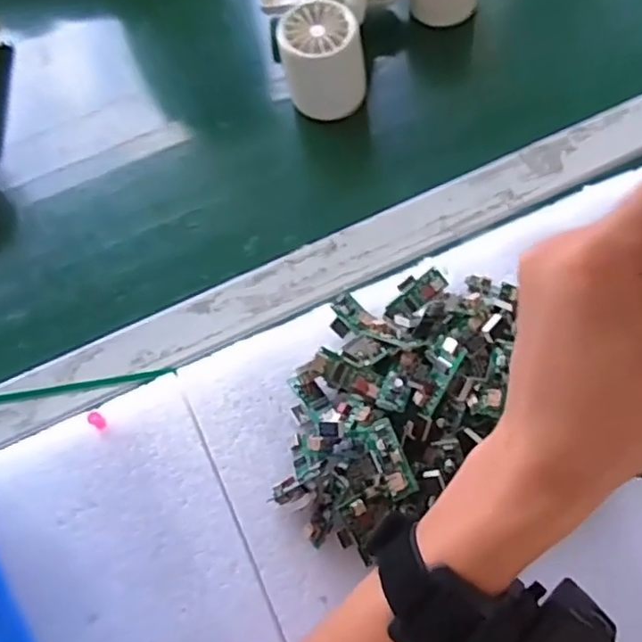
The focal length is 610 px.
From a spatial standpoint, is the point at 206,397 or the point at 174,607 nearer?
the point at 174,607

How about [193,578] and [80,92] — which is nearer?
[193,578]

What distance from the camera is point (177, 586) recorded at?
0.318 meters

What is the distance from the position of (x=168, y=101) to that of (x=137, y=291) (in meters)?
0.762

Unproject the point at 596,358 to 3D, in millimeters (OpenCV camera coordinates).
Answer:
(88, 13, 185)

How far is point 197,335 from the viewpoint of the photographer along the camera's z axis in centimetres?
41.4

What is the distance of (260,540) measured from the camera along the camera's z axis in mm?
318

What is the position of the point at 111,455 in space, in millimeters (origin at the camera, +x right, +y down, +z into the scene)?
(-114, 79, 350)

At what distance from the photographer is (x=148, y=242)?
449mm

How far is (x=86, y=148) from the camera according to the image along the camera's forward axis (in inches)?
42.78

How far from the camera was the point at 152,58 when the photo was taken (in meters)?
1.071

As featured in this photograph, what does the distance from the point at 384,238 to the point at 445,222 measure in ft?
0.143

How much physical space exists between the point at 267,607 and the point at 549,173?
338 mm

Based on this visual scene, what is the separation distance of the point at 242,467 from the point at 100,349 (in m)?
0.144

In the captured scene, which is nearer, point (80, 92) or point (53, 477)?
point (53, 477)

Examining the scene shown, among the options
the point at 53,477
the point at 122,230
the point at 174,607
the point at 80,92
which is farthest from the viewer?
the point at 80,92

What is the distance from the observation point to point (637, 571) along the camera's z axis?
297 millimetres

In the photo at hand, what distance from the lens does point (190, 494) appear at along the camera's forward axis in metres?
0.335

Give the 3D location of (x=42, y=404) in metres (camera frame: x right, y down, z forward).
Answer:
(-0.173, 0.059, 0.409)

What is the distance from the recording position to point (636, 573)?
0.297 metres

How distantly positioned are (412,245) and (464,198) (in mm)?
50

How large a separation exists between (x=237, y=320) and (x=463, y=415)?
6.83 inches

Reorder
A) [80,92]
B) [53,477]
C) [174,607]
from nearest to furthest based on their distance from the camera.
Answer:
[174,607] < [53,477] < [80,92]
